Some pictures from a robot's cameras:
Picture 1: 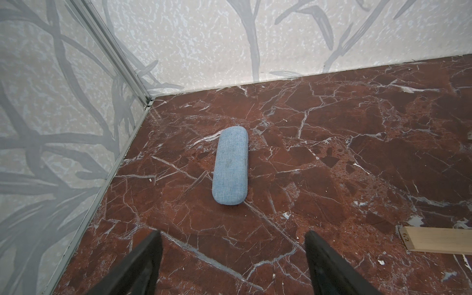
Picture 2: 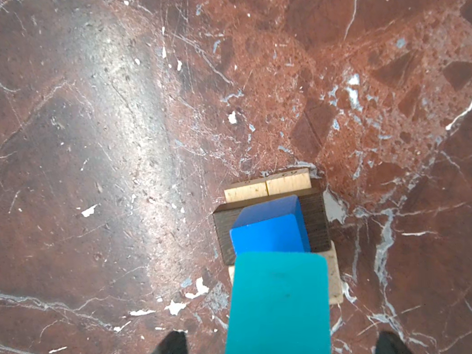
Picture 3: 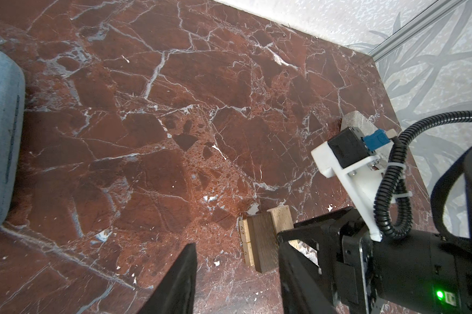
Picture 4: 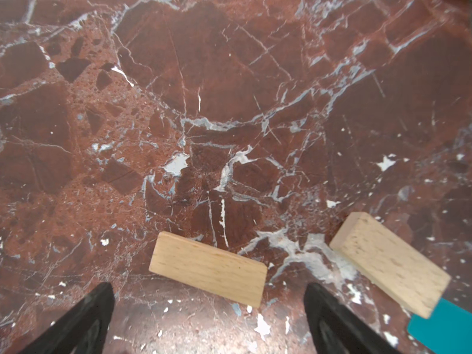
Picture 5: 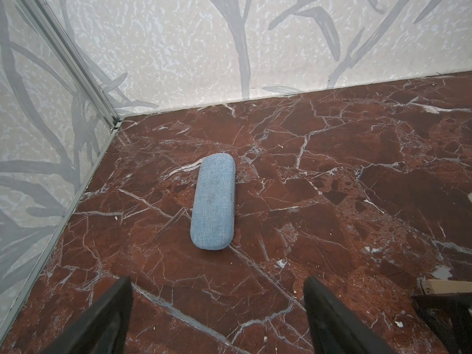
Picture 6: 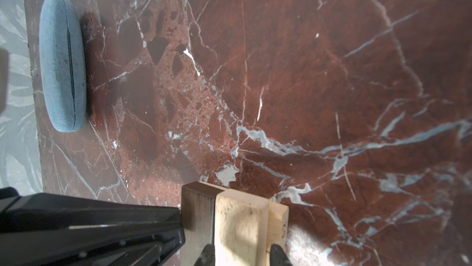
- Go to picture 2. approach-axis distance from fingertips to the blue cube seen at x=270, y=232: 4.4 centimetres
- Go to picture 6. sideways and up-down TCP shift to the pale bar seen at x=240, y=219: right: 0.1 centimetres, up: 1.3 centimetres
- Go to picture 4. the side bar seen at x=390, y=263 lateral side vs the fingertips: right
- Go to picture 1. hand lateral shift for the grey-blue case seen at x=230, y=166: left: 0.5 centimetres
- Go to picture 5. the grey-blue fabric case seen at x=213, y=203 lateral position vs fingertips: left: 0.6 centimetres
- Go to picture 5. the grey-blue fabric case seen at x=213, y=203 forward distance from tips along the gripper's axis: 17.9 centimetres
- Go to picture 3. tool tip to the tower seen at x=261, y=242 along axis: 8.9 centimetres
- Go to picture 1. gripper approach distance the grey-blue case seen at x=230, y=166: 18.7 centimetres
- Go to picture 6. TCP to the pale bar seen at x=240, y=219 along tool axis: 0.9 centimetres
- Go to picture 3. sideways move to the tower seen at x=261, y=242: right: 2.8 centimetres
